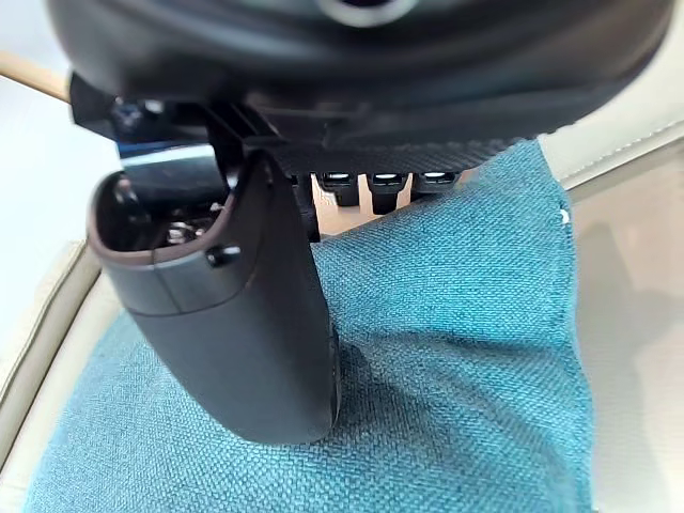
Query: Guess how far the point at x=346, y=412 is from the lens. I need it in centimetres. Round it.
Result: I'd estimate 9cm.
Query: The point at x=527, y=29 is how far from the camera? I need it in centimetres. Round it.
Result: It's 4cm away.
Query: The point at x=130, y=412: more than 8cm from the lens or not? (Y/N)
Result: Y
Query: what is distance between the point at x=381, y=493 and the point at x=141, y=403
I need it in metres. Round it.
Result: It's about 0.10m.
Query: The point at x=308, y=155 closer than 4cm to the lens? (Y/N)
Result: N
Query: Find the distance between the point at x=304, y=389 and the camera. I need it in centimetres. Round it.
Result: Depth: 6cm.
